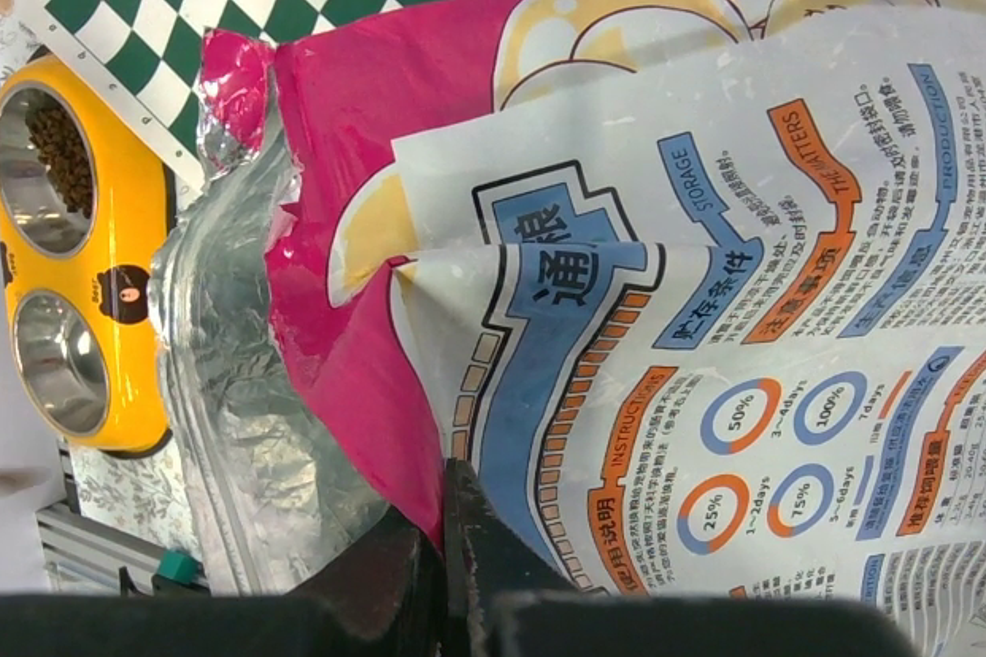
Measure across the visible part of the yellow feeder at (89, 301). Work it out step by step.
Physical size ~ 32.1 cm
Edges: (77, 78), (97, 447)
Apparent size = sqrt((97 - 77)**2 + (447 - 78)**2) = 370 px
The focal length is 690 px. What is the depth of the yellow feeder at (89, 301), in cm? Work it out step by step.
Distance = focal length * physical size / apparent size = 690 * 32.1 / 370 = 59.9 cm
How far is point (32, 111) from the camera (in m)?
0.58
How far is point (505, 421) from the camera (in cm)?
15.6
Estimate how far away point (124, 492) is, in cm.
71.6
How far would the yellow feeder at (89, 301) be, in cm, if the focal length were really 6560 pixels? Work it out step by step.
Distance = focal length * physical size / apparent size = 6560 * 32.1 / 370 = 569.1 cm
